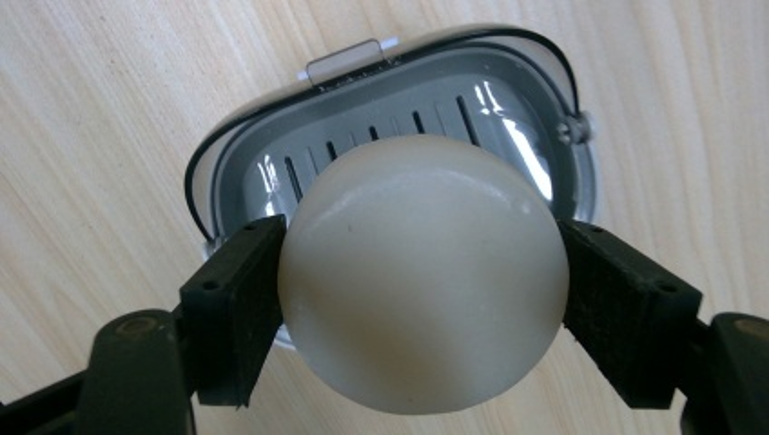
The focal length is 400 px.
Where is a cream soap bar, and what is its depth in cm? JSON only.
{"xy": [421, 272], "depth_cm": 7.9}
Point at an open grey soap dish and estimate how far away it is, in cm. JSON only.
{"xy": [545, 116], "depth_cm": 15.6}
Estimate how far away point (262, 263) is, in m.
0.078
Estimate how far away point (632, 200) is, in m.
0.182
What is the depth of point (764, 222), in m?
0.188
